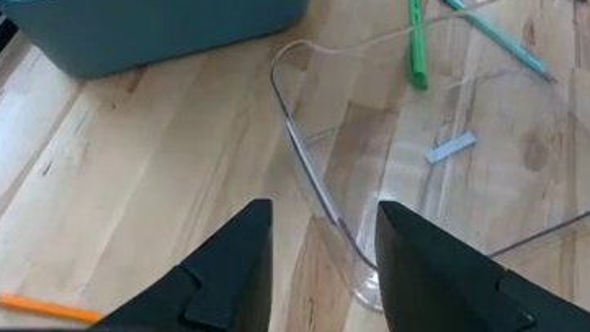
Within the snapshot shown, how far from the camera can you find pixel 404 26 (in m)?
0.486

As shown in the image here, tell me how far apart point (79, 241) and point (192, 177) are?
94 millimetres

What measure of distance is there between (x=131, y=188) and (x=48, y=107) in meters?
0.115

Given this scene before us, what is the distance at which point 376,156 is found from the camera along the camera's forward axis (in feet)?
1.378

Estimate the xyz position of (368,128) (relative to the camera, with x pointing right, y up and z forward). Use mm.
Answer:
(59, 31, 432)

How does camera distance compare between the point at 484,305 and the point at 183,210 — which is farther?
the point at 183,210

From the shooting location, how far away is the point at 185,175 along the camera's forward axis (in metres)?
0.413

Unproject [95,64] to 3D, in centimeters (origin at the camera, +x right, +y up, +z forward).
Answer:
(-16.8, 8.5, 43.6)

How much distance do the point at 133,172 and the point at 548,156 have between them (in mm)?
326

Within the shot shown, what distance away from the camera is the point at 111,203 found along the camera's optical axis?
40.2cm

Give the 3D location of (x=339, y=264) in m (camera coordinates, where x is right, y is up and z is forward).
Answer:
(0.031, -0.069, 0.378)

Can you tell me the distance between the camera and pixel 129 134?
1.417ft

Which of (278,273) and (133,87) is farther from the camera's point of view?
(133,87)

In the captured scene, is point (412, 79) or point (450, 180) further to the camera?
point (412, 79)

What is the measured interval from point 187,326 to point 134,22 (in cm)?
38.1

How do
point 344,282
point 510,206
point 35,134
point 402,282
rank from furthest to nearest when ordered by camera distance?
point 35,134 → point 510,206 → point 344,282 → point 402,282

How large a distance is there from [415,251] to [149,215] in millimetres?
340

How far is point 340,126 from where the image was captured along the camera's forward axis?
17.06 inches

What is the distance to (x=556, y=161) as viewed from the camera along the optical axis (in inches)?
16.33

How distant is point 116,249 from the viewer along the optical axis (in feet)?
1.263

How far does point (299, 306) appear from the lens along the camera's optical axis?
14.35 inches

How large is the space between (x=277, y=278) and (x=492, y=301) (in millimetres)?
314

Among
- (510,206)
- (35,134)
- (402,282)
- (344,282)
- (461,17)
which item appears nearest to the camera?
(402,282)
